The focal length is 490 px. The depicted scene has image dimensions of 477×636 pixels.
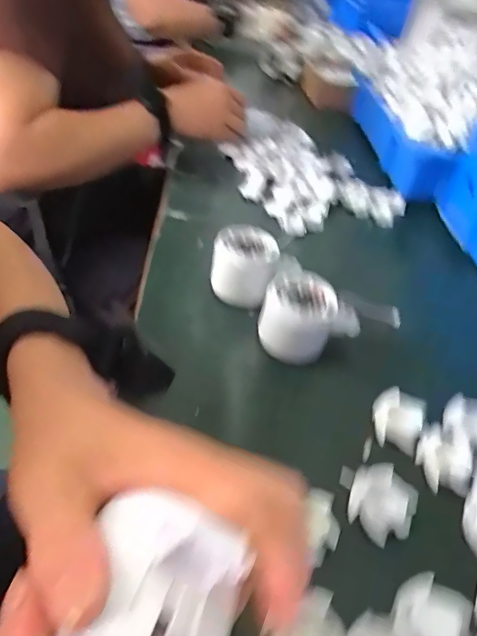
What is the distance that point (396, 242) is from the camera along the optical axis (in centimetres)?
60.1

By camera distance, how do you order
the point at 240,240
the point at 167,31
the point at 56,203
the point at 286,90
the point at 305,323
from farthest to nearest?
1. the point at 167,31
2. the point at 286,90
3. the point at 56,203
4. the point at 240,240
5. the point at 305,323

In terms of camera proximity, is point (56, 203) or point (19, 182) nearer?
point (19, 182)

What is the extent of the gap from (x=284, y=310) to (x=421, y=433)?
138mm

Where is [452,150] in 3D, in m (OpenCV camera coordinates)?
(0.255, -0.199, 0.580)

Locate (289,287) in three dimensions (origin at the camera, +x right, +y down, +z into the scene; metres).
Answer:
(0.042, -0.026, 0.404)

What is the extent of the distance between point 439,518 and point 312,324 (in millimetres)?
160

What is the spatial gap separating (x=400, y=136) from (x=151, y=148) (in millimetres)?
333

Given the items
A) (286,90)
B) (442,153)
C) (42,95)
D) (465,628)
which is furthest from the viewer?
(286,90)

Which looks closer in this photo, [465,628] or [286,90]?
[465,628]

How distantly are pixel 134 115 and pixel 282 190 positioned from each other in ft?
0.683

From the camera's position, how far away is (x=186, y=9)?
1.067 m

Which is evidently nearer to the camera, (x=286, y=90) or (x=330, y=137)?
(x=330, y=137)

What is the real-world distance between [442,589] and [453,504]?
6.8 centimetres

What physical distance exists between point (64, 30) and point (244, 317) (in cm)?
40.5

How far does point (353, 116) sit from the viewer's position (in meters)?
0.794

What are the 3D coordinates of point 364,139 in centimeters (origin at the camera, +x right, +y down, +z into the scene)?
(20.1, -28.5, 77.7)

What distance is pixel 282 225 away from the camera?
1.842 ft

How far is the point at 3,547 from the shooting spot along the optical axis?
0.464m

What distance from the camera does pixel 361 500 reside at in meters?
0.317

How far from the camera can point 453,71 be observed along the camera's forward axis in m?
0.636

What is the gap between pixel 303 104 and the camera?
91.4 centimetres

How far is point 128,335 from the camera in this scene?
0.291 metres
